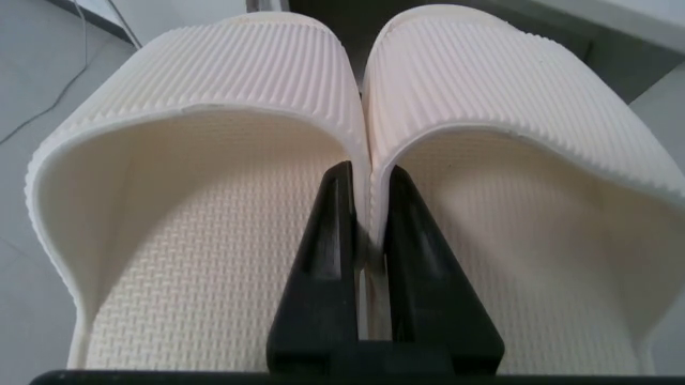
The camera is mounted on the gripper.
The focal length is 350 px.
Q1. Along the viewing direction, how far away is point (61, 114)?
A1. approximately 1075 mm

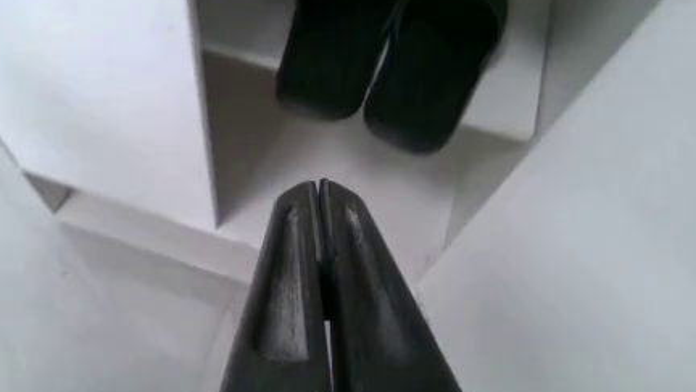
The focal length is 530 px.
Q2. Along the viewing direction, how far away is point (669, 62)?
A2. approximately 315 mm

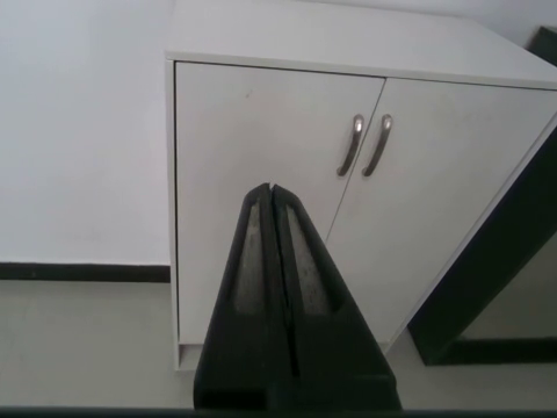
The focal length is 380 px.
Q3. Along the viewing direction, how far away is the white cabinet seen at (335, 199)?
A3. approximately 531 mm

